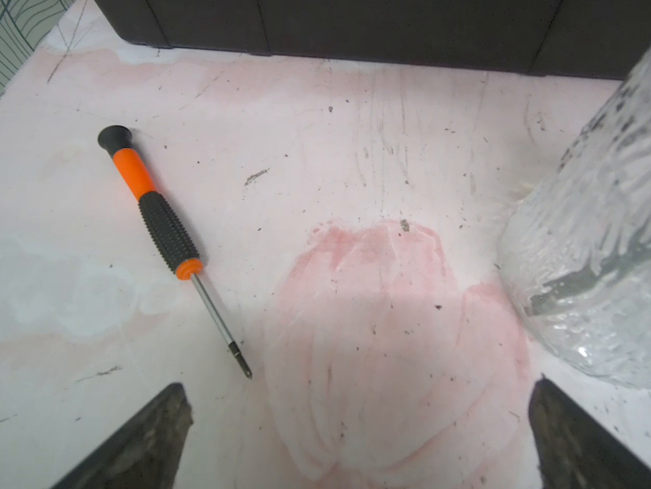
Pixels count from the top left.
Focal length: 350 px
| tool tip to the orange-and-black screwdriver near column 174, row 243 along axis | 2.7 in |
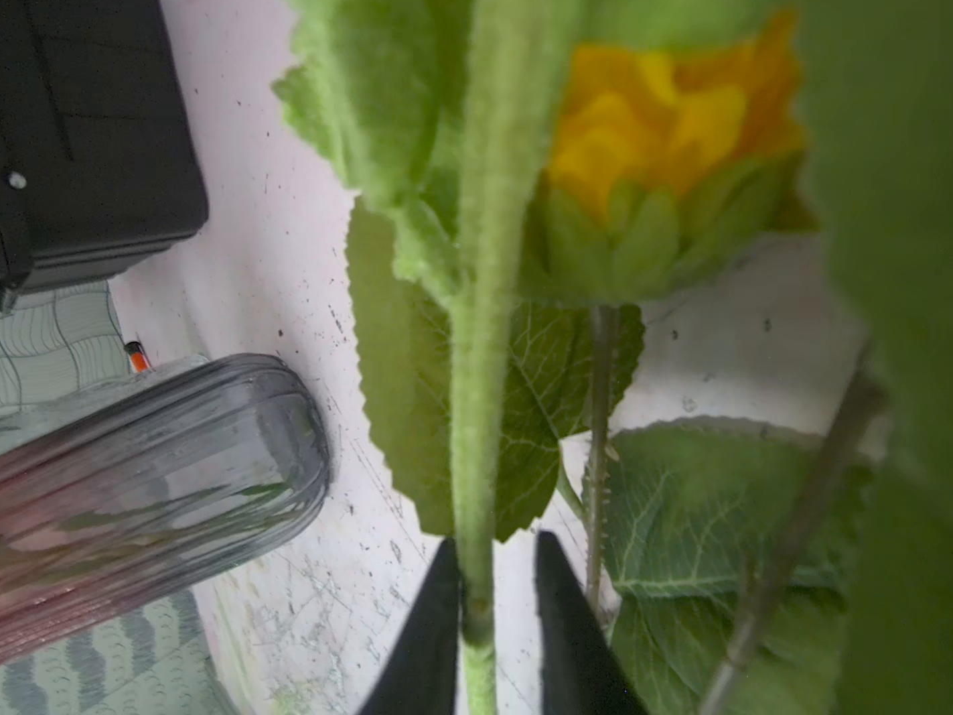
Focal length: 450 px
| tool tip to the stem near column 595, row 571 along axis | 0.8 in |
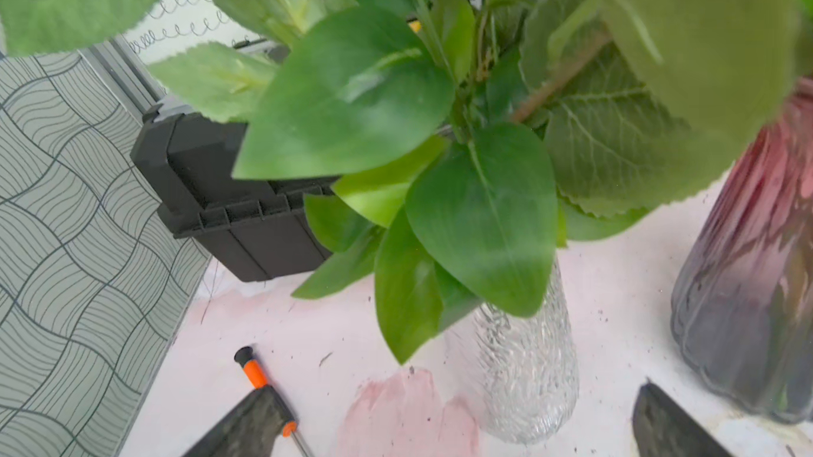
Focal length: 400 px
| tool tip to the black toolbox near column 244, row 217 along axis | 9.4 in |
